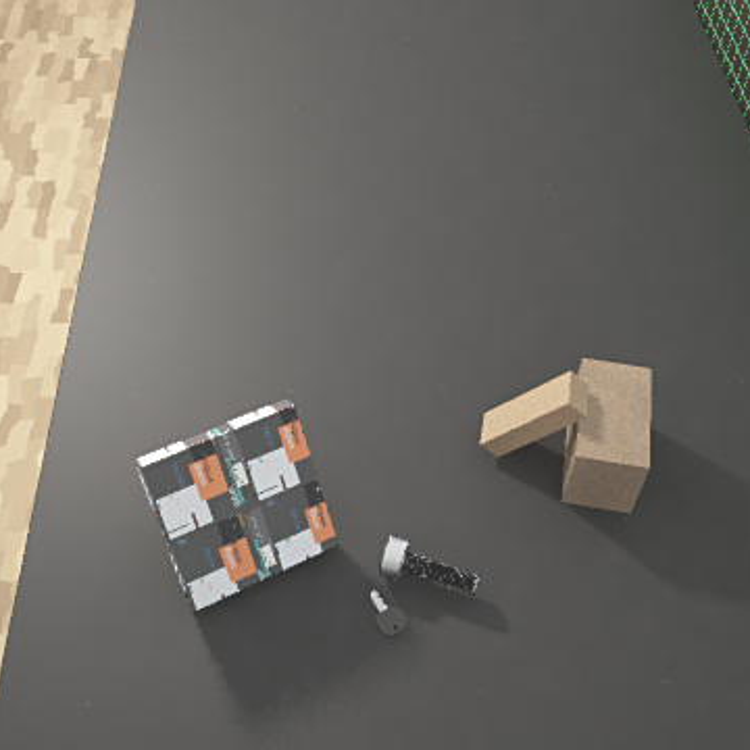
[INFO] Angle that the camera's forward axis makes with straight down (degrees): 39 degrees
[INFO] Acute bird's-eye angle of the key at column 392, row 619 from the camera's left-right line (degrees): 61 degrees
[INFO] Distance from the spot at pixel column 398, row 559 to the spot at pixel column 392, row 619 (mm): 55 mm
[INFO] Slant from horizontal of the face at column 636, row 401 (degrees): 0 degrees
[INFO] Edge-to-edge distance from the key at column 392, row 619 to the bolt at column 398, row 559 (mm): 15 mm
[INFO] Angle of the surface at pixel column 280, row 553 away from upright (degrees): 36 degrees
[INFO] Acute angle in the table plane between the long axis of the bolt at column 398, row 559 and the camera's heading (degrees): 72 degrees
